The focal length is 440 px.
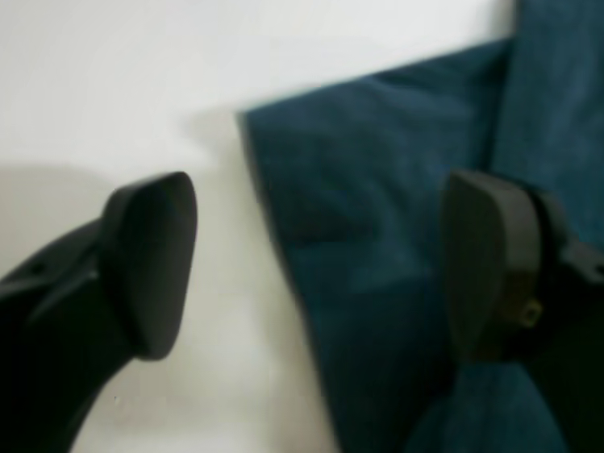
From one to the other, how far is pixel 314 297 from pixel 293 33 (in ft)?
0.279

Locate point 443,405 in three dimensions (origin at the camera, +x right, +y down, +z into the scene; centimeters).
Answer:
(4.3, 5.4, 13.1)

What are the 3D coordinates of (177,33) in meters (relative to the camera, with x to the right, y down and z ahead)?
(-0.040, -0.062, 0.144)

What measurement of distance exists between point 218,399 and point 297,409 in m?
0.026

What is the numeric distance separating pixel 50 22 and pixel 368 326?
0.142 m

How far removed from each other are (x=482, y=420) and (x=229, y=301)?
0.085m

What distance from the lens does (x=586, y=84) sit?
0.133 meters

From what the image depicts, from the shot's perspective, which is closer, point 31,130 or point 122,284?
point 122,284

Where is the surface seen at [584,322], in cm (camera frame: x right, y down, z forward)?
(4.7, 1.6, 6.9)

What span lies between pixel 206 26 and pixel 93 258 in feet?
0.310

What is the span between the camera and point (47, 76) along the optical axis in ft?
0.482

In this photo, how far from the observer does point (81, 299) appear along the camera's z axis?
0.243 feet

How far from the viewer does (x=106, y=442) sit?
14.4cm

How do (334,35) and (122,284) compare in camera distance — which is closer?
(122,284)

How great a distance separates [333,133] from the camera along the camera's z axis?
0.454 ft

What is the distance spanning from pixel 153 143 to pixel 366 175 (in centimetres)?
6.9

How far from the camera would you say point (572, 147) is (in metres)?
0.133

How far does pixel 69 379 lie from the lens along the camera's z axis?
7.5 cm

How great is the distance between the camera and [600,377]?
0.218 feet

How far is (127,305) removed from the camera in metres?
0.082
